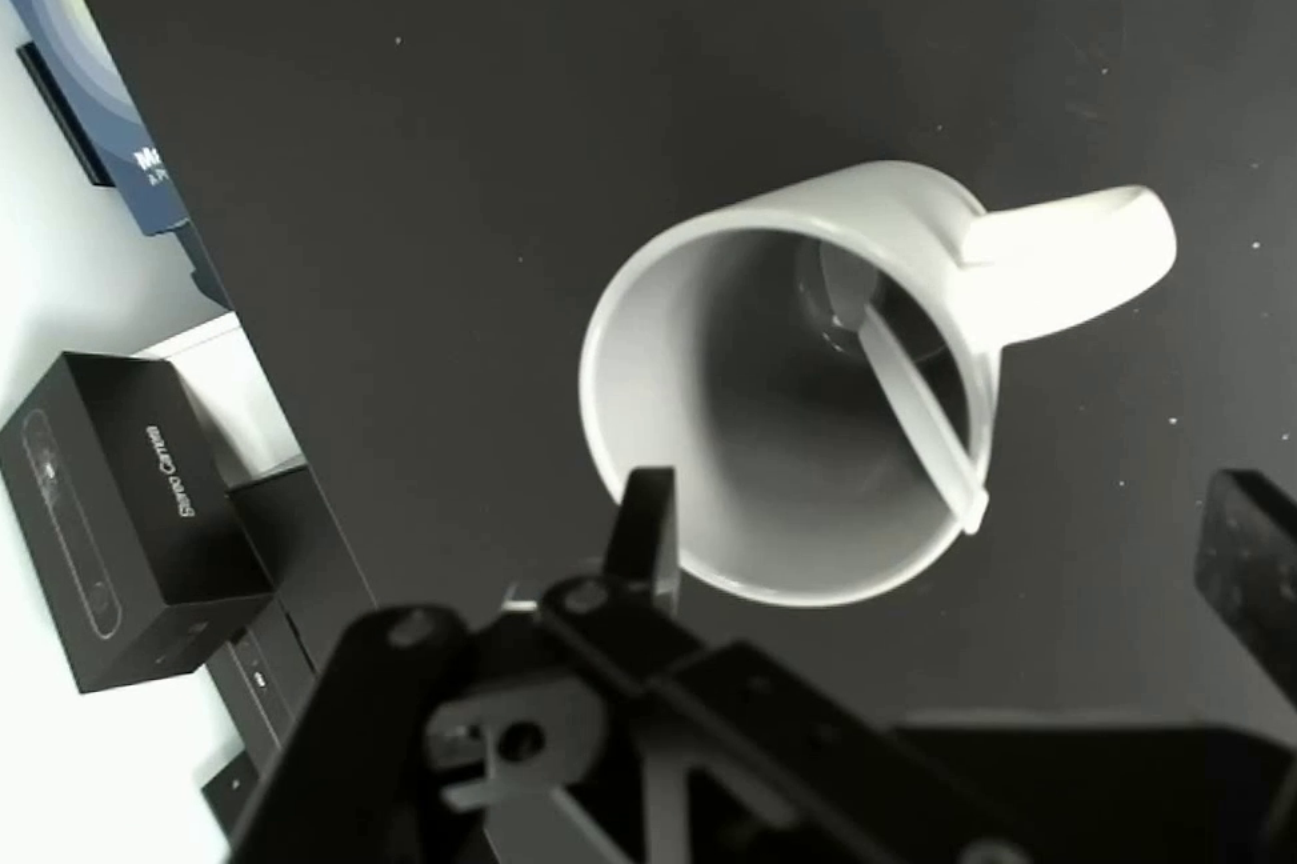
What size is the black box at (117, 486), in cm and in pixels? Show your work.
True size ≈ 22.7 cm
Edge pixels: (69, 354), (186, 671)
Size in pixels = √((186 - 69)² + (671 - 354)²) = 338 px
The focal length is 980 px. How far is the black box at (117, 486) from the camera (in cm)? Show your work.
Depth = focal length × true size / size in pixels = 980 × 22.7 / 338 = 65.8 cm
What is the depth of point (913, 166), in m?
0.287
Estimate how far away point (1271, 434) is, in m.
0.289
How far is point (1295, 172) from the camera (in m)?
0.264
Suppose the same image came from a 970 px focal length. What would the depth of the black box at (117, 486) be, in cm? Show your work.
Depth = focal length × true size / size in pixels = 970 × 22.7 / 338 = 65.1 cm
